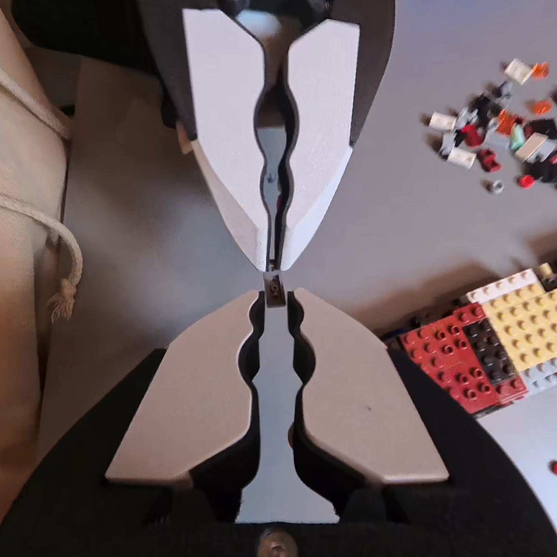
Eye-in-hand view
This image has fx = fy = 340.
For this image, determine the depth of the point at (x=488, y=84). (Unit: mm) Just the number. 262
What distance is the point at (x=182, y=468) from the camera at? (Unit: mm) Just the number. 61
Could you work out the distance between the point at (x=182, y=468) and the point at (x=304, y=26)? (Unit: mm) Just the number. 160
